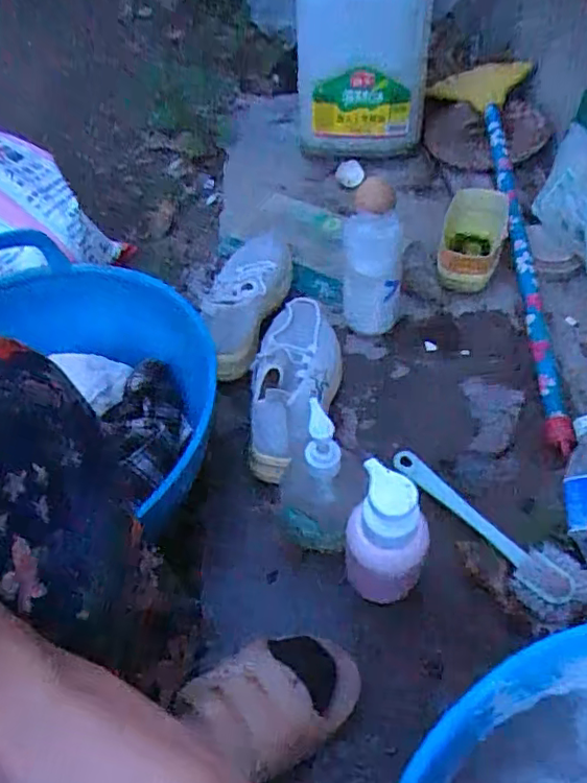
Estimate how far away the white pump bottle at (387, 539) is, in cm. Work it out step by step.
Opposite edges: (405, 476), (369, 601)
True size across the line of sight ≈ 10.8 cm
Size in pixels = √((405 - 369)² + (601 - 476)²) = 130 px
Focal length ≈ 620 px
Distance from the camera = focal length × true size / size in pixels = 620 × 10.8 / 130 = 51.5 cm
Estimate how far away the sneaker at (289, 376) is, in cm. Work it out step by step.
Opposite edges: (321, 307), (254, 475)
True size across the line of sight ≈ 19.6 cm
Size in pixels = √((321 - 254)² + (475 - 307)²) = 181 px
Distance from the camera = focal length × true size / size in pixels = 620 × 19.6 / 181 = 67.1 cm
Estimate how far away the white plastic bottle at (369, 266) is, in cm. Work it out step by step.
Opposite edges: (373, 176), (373, 336)
True size across the line of sight ≈ 17.9 cm
Size in pixels = 336 - 176 = 160 px
Distance from the camera = focal length × true size / size in pixels = 620 × 17.9 / 160 = 69.4 cm
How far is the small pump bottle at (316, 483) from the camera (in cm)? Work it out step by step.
Opposite edges: (311, 397), (320, 552)
True size across the line of sight ≈ 13.5 cm
Size in pixels = √((320 - 311)² + (552 - 397)²) = 155 px
Distance from the camera = focal length × true size / size in pixels = 620 × 13.5 / 155 = 54.0 cm
